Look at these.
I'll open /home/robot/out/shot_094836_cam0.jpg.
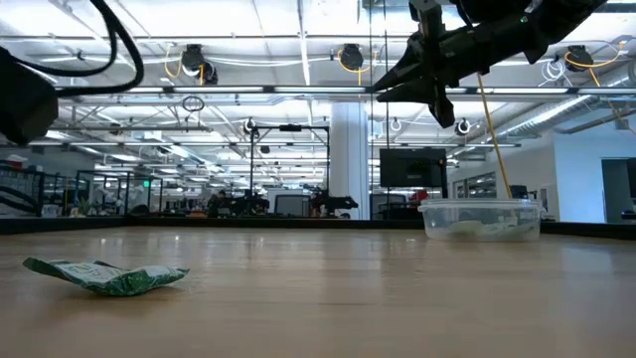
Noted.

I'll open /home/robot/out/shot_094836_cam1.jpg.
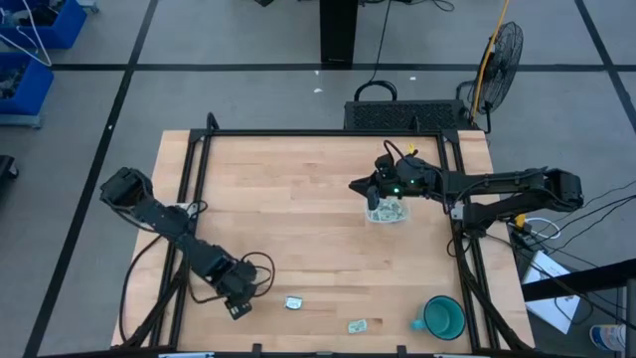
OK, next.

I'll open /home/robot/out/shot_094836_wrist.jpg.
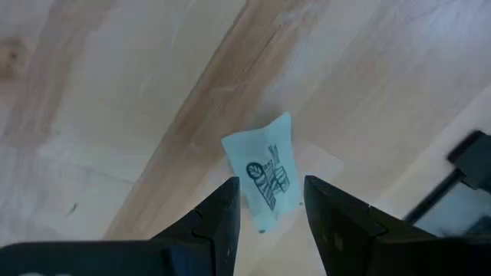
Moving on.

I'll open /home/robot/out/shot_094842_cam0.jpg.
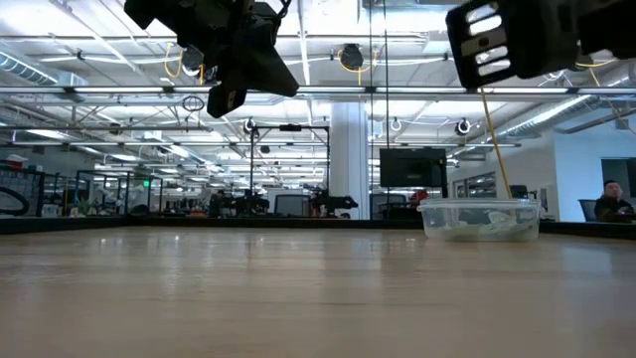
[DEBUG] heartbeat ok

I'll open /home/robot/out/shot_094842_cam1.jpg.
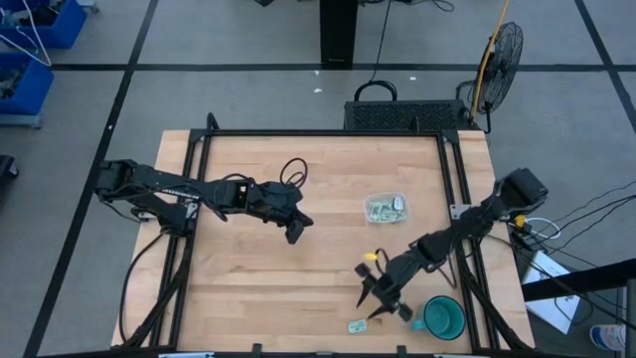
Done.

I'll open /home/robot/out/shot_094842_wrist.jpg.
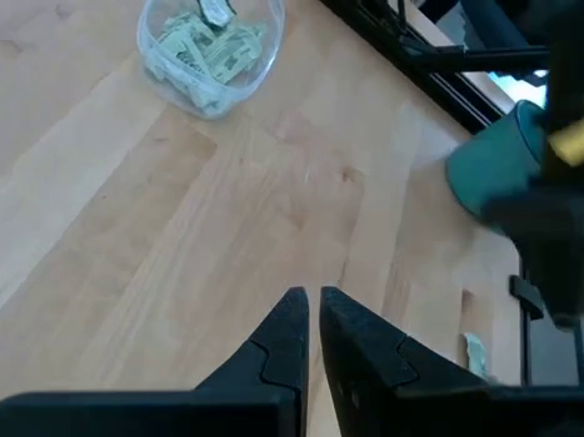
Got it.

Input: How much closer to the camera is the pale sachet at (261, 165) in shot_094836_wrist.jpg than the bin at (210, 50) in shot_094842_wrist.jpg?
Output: 8.1 inches
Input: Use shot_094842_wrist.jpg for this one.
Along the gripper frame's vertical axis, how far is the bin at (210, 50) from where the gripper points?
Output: up 3.1 inches
